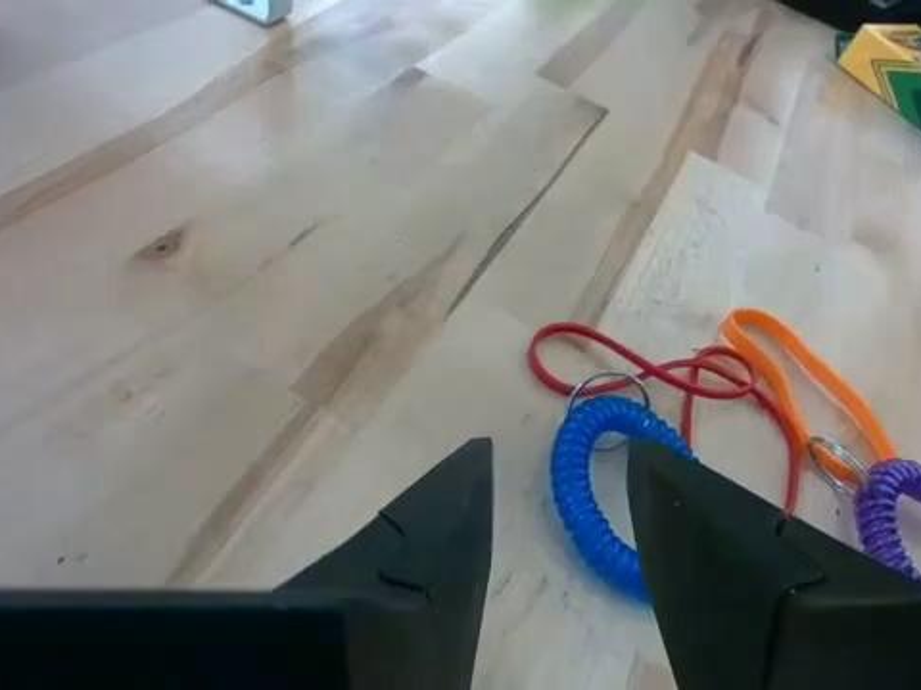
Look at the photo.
Prompt: Turned upside down, would this picture show the purple coil at <900, 478> on the gripper's left?
Response: Yes

Prompt: If the box drawn around the blue coil at <607, 413> is expanded until it covers the purple coil at <900, 478> too, which vertical edge of the box stays where it was, the right or left one?
Response: Left

